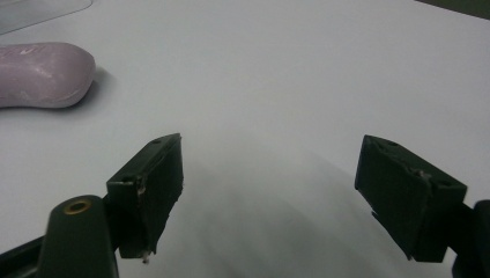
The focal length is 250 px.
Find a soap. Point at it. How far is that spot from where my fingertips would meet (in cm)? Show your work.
Where the fingertips would meet: at (264, 153), depth ~ 11.2 cm
Soap: at (39, 72), depth ~ 14.0 cm
Ahead = object depth - fingertip depth = 14.0 - 11.2 = 2.8 cm
Right of the fingertips ~ -12.4 cm
Down from the fingertips ~ -4.4 cm
Total distance = sqrt(ahead**2 + right**2 + down**2) = sqrt(2.8**2 + (-12.4)**2 + (-4.4)**2) = 13.5 cm
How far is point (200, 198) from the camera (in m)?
0.13
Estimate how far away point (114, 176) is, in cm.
6.6
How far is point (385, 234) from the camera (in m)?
0.12
